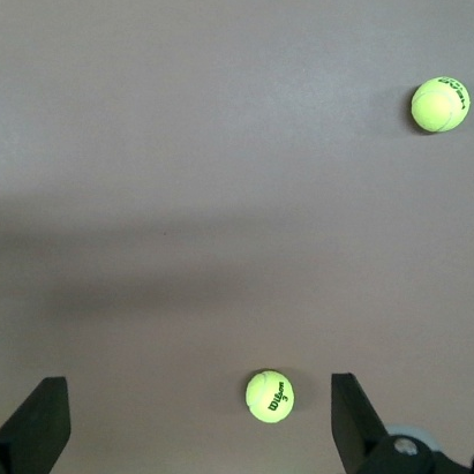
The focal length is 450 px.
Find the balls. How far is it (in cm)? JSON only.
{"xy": [269, 396], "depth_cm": 61.7}
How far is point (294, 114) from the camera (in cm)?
60.7
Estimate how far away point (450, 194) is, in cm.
60.9
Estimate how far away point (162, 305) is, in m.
0.664
